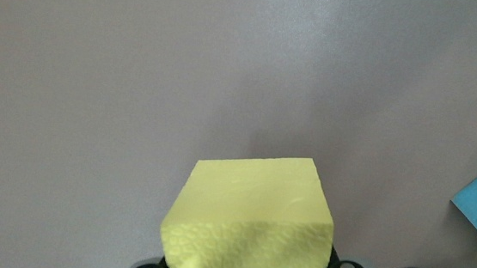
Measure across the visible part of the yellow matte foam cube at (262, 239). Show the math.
Real size ≈ 5.9 cm
Opposite edges: (162, 239), (332, 239)
Apparent size = 332 − 162 = 170 px
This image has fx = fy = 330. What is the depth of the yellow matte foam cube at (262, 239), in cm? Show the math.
Depth = focal length × real size / apparent size = 330 × 5.9 / 170 = 11.5 cm
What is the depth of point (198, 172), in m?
0.155
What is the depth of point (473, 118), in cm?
28.8
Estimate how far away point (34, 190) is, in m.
0.322
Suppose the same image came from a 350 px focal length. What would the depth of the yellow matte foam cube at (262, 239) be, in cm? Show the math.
Depth = focal length × real size / apparent size = 350 × 5.9 / 170 = 12.1 cm
